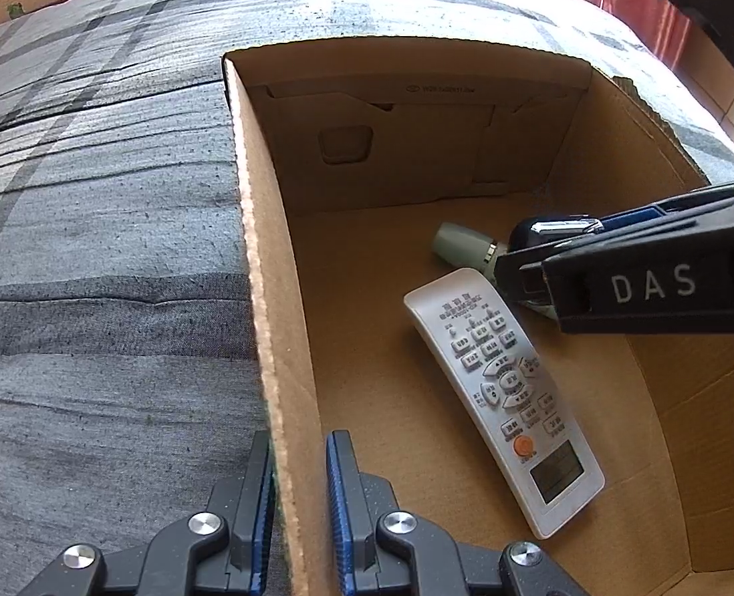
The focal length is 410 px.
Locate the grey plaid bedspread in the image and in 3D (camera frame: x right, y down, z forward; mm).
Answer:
(37, 211), at (-256, -78, 244)

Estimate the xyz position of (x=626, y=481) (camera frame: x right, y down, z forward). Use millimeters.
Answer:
(148, 93, 177)

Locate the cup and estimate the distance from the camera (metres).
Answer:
[549, 230], 0.170 metres

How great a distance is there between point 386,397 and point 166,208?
189 millimetres

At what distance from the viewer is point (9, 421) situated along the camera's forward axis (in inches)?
6.09

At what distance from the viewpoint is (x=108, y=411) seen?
0.169 m

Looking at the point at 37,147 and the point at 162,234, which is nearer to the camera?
the point at 162,234

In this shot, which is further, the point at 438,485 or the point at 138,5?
the point at 138,5

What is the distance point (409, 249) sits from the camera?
0.241 m

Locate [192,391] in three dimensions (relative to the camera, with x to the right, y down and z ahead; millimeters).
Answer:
(-83, 45, 182)

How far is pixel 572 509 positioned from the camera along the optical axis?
0.509 ft

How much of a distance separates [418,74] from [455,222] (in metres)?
0.098

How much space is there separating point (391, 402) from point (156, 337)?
12.6 centimetres

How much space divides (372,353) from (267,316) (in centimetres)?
12.0

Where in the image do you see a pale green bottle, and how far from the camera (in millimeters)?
(460,242), 221 millimeters

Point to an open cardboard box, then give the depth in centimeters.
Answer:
[267, 305], 9.0 centimeters

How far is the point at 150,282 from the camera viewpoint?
216 mm

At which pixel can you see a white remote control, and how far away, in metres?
(505, 383), 0.178 metres

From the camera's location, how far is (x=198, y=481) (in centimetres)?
15.8

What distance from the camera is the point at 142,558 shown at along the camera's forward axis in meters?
0.060

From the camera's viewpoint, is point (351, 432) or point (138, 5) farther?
point (138, 5)

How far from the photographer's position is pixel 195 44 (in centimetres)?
40.5
